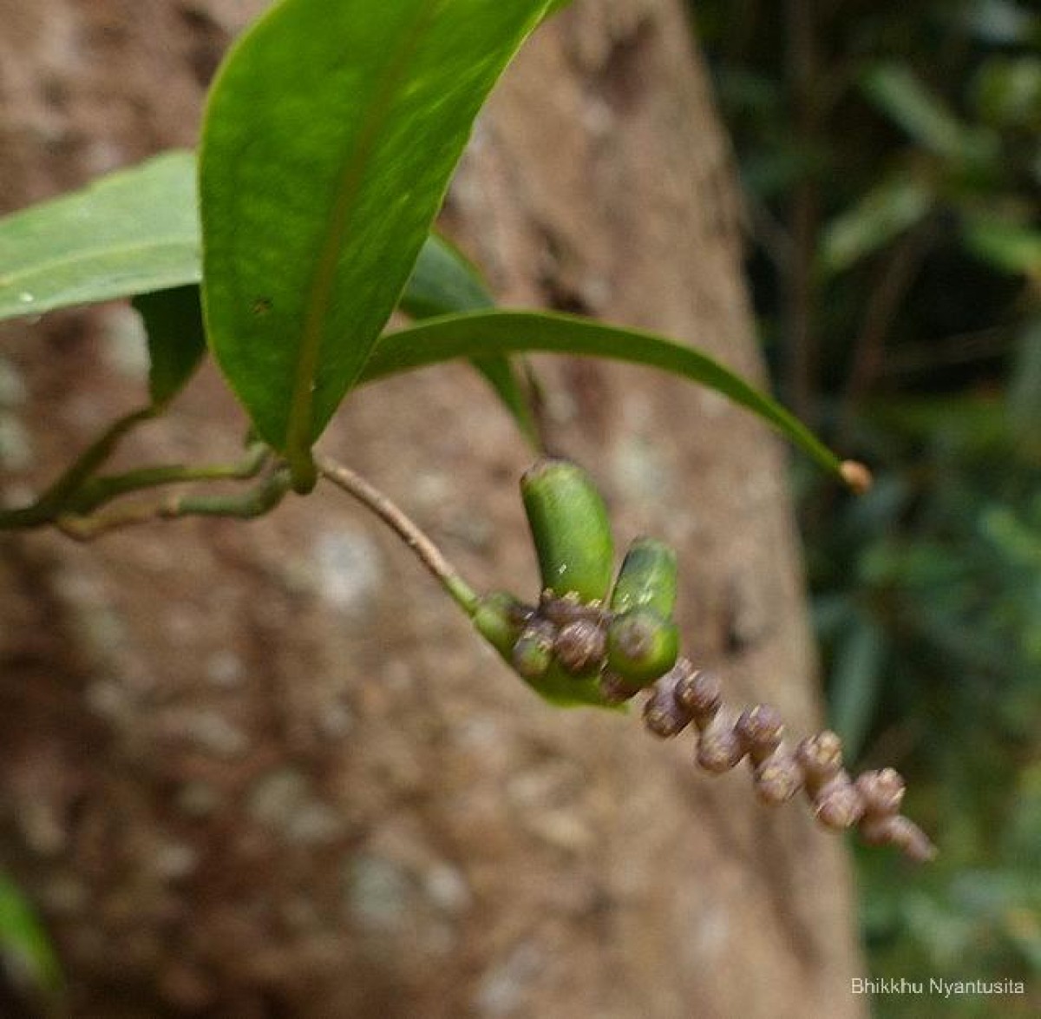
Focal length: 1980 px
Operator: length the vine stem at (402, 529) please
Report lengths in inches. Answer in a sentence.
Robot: The physical length of the vine stem at (402, 529) comes to roughly 0.7 in.
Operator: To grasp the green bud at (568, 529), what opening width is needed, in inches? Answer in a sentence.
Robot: The physical width of the green bud at (568, 529) comes out to 0.2 in.
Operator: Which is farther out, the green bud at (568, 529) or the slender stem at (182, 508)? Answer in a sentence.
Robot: Measured from the camera, the farther of the green bud at (568, 529) and the slender stem at (182, 508) is the slender stem.
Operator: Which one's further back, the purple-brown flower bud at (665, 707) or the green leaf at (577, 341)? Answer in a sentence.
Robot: Of the purple-brown flower bud at (665, 707) and the green leaf at (577, 341), the more remote from the camera is the green leaf.
